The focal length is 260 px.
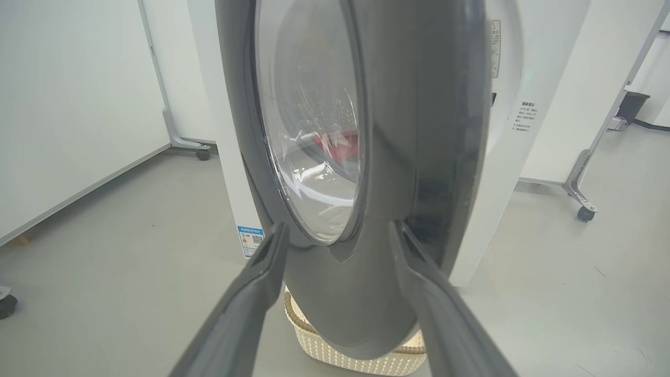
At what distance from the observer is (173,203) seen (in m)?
0.901

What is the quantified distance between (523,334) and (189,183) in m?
1.177

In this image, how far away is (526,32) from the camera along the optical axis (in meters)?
0.332

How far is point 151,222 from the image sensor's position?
81.1 centimetres

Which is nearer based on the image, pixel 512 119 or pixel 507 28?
pixel 507 28

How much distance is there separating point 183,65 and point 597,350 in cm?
153.8

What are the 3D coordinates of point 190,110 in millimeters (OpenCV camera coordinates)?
(-643, -403, 1104)

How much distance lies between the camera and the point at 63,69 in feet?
2.268

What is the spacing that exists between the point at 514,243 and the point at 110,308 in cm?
112.3

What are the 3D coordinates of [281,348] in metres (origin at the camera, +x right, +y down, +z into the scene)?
(-0.109, 0.290, 0.501)

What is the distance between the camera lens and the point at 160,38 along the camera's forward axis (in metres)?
0.942

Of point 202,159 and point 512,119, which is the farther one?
point 202,159

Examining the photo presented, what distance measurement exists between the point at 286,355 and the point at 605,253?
40.62 inches

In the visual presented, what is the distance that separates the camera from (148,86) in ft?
3.236

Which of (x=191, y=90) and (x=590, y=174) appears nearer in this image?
(x=191, y=90)

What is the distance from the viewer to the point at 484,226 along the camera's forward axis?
50.9cm

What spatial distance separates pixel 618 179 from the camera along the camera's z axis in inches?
51.01
